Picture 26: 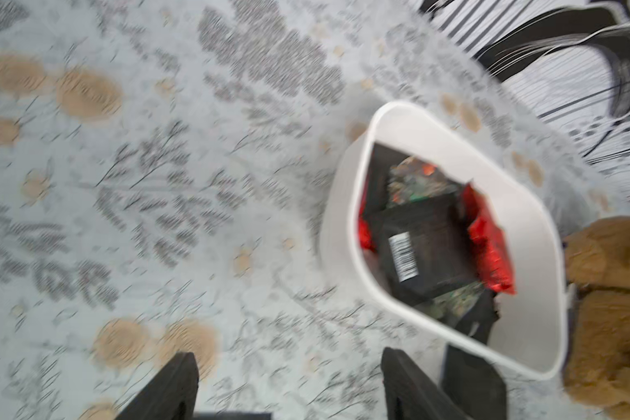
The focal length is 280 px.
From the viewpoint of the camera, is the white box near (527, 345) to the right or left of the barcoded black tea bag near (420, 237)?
Right
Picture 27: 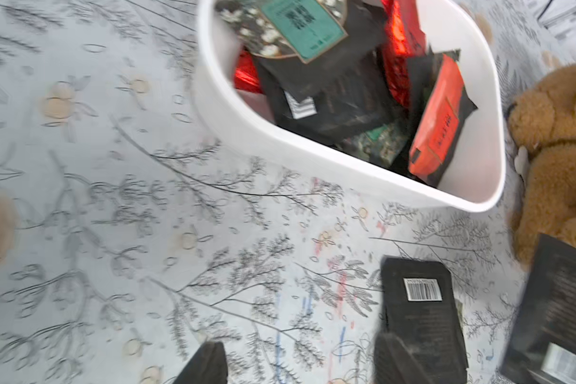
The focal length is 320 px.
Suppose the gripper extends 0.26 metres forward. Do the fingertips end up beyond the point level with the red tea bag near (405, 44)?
Yes
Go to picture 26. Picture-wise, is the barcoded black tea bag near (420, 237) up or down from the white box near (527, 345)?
Up
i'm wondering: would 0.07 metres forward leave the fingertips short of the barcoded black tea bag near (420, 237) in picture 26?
Yes
